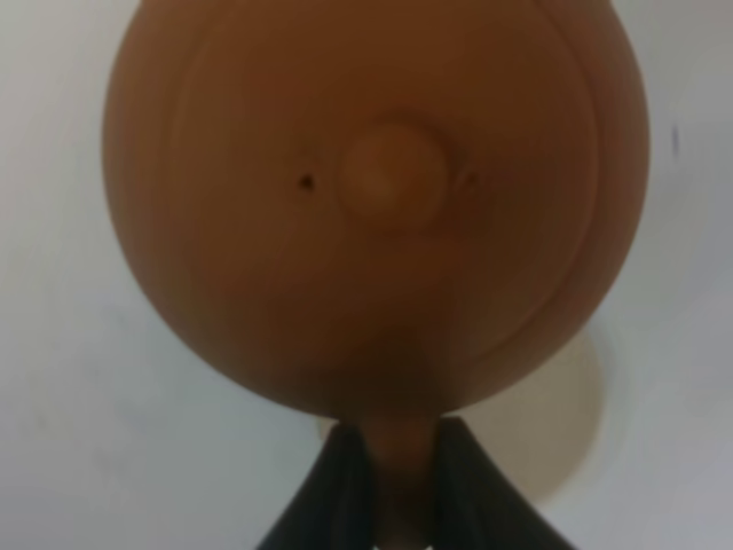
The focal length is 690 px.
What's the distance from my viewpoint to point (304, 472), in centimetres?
Around 26.8 cm.
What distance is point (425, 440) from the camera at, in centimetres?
Depth: 10.7 cm.
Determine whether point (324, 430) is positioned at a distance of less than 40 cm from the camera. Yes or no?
yes
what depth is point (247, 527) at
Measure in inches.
I'd estimate 10.8 in.
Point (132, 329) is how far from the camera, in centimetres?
Depth: 25.3 cm.
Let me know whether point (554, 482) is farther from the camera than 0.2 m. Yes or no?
yes
